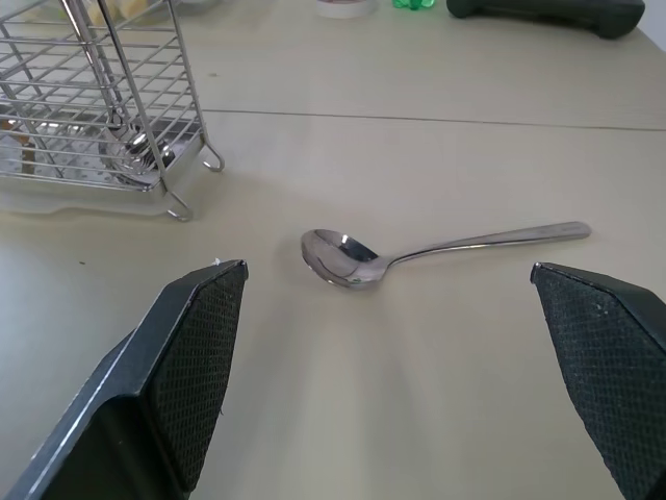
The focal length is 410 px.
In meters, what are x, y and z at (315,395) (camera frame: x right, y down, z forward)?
(-0.005, 0.063, 0.179)

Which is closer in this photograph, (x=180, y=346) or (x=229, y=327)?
(x=180, y=346)

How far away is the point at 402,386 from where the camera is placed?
0.179 m

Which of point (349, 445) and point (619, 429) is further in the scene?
point (349, 445)

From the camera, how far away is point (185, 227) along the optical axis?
257mm

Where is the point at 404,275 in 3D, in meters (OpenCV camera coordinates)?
(0.042, 0.014, 0.223)

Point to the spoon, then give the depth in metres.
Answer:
(437, 250), 0.232 metres

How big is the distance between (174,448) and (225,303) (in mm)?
32

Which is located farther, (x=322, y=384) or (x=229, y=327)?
(x=322, y=384)

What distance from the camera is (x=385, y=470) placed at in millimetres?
155

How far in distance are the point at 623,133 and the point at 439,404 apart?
0.280 meters

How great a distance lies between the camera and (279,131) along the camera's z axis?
0.324 m

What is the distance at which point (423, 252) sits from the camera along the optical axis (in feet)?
0.758

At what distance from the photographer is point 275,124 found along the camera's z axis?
332 mm

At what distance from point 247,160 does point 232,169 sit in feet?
0.043

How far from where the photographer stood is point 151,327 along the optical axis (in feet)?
0.216

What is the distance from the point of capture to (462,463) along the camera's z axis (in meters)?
0.151
